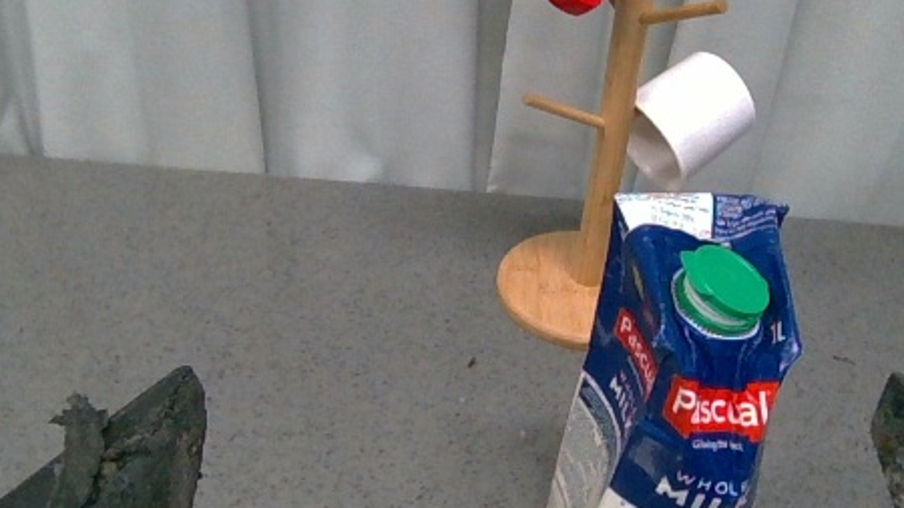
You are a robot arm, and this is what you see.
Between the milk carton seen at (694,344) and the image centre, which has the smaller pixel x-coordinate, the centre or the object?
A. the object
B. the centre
B.
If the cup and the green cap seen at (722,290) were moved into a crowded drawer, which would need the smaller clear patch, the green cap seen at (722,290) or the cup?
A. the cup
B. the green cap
B.
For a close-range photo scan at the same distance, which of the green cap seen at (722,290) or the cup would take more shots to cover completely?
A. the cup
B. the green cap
A.
